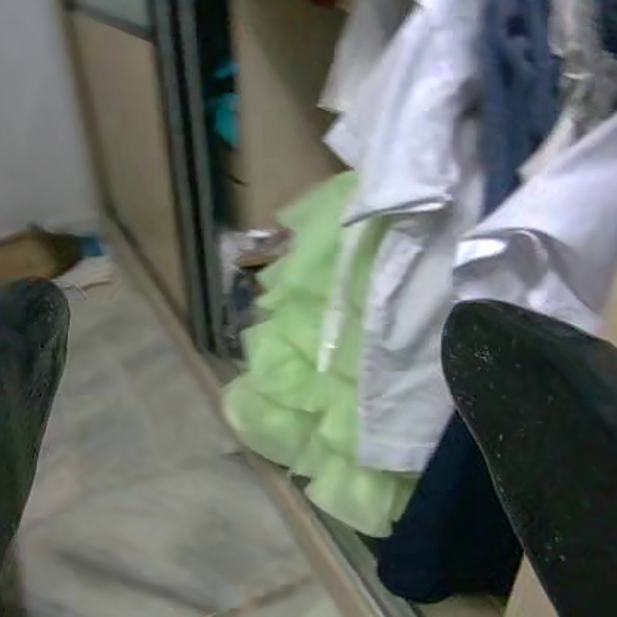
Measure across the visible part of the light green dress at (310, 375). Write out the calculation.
Physical size ≈ 36.3 cm
Edge pixels: (290, 207), (327, 513)
Apparent size = √((327 − 290)² + (513 − 207)²) = 308 px
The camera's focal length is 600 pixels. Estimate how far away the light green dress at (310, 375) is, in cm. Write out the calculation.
Distance = focal length × physical size ÷ apparent size = 600 × 36.3 ÷ 308 = 70.7 cm
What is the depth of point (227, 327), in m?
1.174
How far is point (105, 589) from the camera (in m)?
0.918
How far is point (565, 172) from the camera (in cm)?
37.7
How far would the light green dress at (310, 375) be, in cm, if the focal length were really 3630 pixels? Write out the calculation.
Distance = focal length × physical size ÷ apparent size = 3630 × 36.3 ÷ 308 = 427.8 cm
